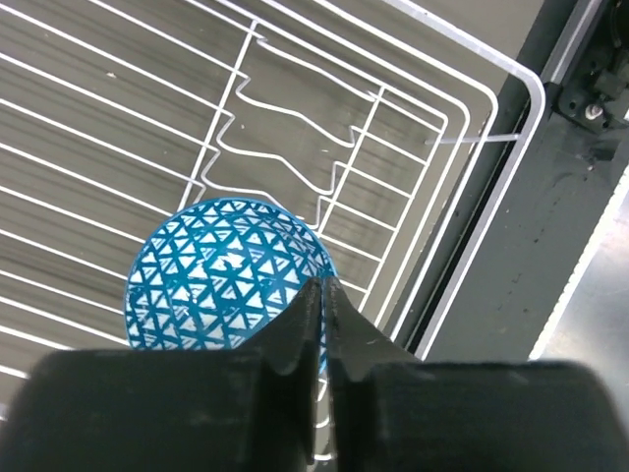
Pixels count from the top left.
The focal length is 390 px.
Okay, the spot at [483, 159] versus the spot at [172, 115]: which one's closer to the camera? The spot at [172, 115].
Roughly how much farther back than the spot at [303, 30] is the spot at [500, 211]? About 2.0 in.
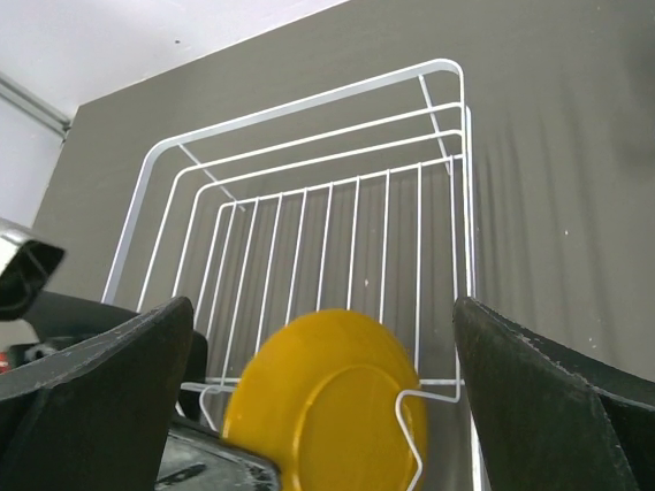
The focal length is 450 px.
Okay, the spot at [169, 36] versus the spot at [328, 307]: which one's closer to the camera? The spot at [328, 307].
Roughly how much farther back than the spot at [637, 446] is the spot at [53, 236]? About 24.4 in.
